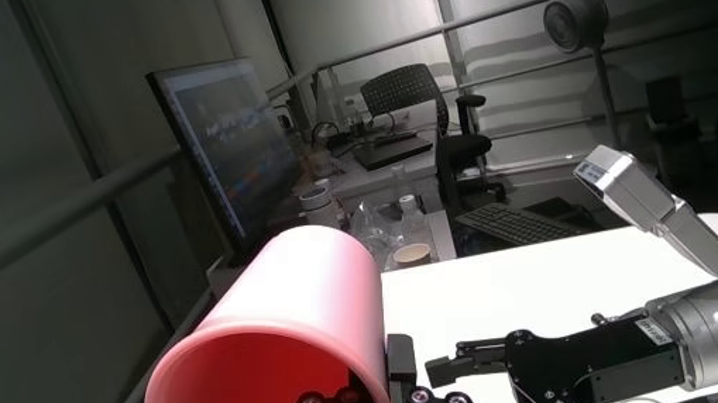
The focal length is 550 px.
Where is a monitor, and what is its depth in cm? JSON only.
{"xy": [216, 104], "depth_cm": 121.2}
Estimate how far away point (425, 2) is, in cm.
343.5
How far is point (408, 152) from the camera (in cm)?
179.7
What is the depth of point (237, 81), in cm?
143.0
